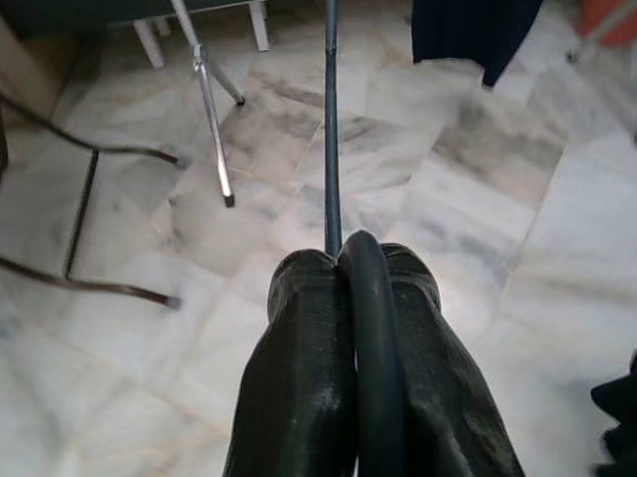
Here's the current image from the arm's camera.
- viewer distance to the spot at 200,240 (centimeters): 106.6
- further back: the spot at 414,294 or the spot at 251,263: spot at 251,263
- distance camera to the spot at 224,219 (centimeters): 109.8
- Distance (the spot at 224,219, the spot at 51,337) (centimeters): 46.6
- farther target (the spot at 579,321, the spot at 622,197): spot at 622,197
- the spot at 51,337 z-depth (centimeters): 93.9
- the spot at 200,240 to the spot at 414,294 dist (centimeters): 103.8
